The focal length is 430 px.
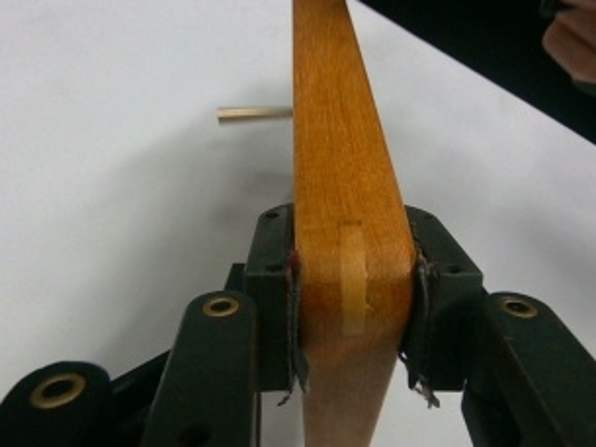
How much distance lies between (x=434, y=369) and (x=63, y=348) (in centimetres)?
16.9

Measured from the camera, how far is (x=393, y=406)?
202 mm

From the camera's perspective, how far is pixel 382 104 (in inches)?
13.13

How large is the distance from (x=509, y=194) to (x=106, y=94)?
0.287 m

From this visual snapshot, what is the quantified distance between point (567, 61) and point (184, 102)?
0.220 m

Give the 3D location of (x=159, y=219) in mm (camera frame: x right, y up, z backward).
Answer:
(-75, 2, -231)

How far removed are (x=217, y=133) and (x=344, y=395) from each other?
21.4 centimetres

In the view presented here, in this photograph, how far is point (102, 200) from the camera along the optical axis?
23.0cm

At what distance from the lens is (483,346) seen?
0.070 metres

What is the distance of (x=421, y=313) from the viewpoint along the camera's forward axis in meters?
0.076

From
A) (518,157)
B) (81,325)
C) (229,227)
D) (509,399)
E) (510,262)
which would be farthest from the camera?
(518,157)

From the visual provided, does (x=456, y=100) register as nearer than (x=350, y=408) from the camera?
No

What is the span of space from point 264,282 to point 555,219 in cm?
29.9

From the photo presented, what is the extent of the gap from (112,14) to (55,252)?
0.679 feet

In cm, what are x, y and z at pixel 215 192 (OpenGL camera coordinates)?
(-4.8, 1.8, -25.0)

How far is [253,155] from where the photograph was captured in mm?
273

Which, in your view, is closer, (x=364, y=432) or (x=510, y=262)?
(x=364, y=432)

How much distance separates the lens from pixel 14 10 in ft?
0.978

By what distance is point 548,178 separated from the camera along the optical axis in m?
0.330

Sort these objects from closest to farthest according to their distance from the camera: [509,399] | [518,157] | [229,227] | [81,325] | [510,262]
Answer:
[509,399]
[81,325]
[229,227]
[510,262]
[518,157]

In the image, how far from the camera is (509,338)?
6.4 centimetres

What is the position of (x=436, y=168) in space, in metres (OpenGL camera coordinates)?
(0.101, 0.040, -0.307)

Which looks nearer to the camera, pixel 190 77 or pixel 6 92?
pixel 6 92
